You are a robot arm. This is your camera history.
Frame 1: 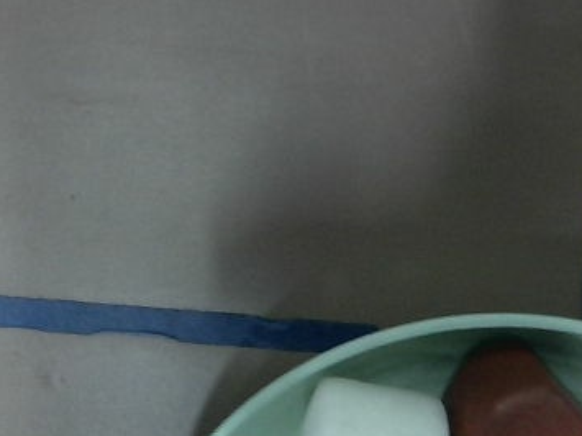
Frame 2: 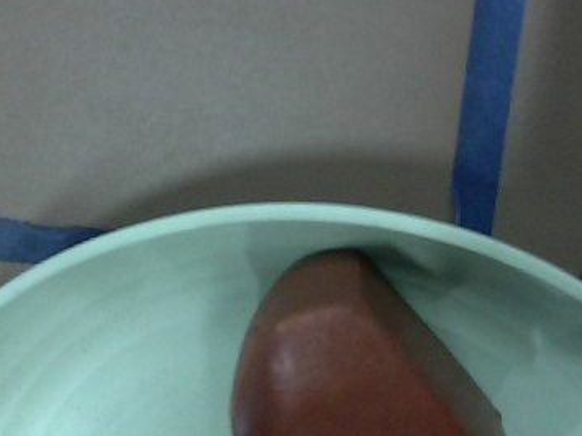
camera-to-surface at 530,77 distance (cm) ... 15
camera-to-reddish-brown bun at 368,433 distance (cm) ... 13
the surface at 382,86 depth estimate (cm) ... 15
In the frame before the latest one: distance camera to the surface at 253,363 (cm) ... 22
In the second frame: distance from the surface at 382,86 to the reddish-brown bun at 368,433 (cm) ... 7
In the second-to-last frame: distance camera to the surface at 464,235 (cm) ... 21
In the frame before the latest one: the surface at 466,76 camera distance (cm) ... 20
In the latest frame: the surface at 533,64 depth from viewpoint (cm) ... 15
